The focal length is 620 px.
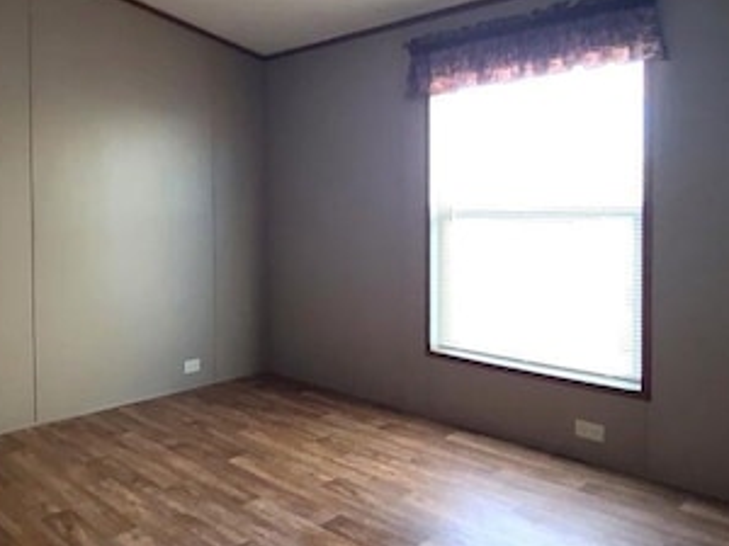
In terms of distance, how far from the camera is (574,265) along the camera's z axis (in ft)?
10.9

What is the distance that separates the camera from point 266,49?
164 inches

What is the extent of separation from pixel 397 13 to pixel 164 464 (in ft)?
8.88

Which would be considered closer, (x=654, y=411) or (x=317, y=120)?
(x=654, y=411)

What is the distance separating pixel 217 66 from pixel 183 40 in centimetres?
31

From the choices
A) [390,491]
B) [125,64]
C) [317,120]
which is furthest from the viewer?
[317,120]

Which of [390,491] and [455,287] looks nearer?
[390,491]

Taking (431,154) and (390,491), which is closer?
(390,491)

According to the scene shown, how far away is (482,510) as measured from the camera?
2690mm

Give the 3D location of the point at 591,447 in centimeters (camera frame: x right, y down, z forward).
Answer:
(99, 78, 325)

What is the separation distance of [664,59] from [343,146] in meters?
1.75

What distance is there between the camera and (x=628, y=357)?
10.5ft

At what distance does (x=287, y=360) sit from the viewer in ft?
14.6

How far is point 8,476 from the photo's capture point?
8.55ft

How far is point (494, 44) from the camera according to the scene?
10.7 ft

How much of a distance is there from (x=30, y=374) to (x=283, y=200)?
201cm

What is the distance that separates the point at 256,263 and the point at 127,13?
74.3 inches

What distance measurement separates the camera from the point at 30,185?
120 inches

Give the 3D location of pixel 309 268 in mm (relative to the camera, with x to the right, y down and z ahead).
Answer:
(-408, -48, 4221)

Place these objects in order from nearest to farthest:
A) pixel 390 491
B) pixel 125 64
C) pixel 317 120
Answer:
pixel 390 491 < pixel 125 64 < pixel 317 120

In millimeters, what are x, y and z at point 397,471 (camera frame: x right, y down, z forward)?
(104, 879, 2984)

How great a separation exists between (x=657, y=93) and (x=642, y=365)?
1.19 metres

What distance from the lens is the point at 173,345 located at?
153 inches
